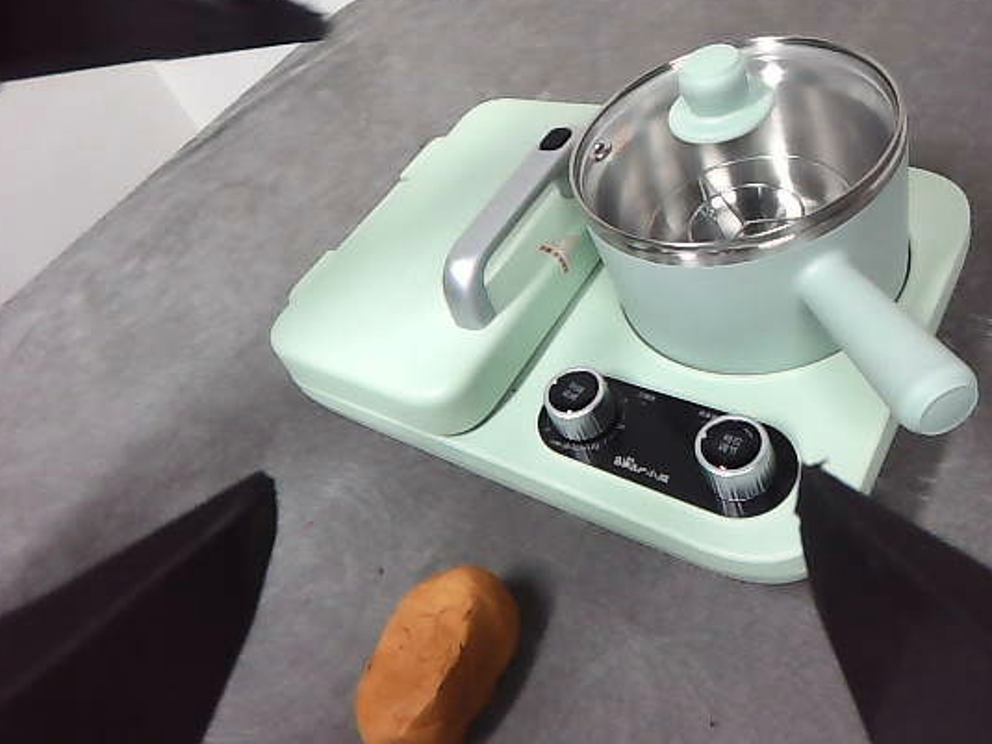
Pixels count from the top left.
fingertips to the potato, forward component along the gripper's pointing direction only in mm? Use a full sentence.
Measured along the approach axis, the fingertips are short of the potato by 186 mm.

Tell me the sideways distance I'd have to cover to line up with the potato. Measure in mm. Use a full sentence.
The off-center distance of the potato from the gripper centerline is 45 mm left.

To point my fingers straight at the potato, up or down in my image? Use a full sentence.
To aim directly at the potato, the end effector must shift, in its own camera frame, down.

